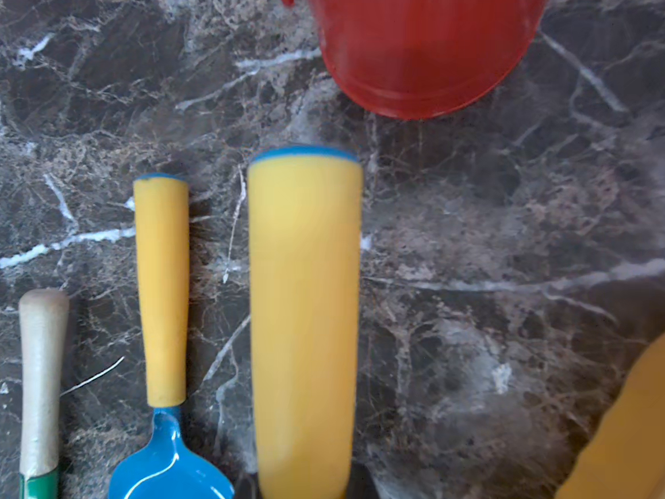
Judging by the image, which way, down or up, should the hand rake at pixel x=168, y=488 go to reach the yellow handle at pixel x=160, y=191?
Up
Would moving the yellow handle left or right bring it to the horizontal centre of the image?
Right
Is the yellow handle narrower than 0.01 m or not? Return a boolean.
False
